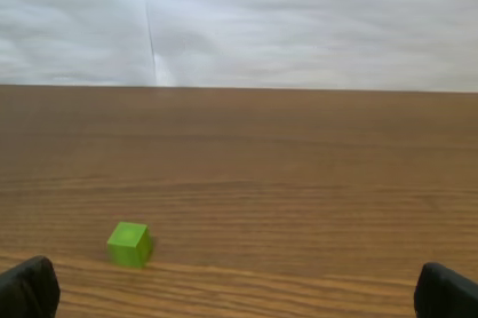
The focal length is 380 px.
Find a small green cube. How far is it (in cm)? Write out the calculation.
Pixel: (129, 241)
Endpoints: (107, 242), (150, 247)
Apparent span = √((150 − 107)² + (247 − 242)²) = 43 px
True span ≈ 3.6 cm
Depth = focal length × true span / apparent span = 380 × 3.6 / 43 = 31.8 cm
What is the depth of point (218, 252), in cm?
33.3
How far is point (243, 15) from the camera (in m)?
0.573
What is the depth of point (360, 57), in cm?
58.8
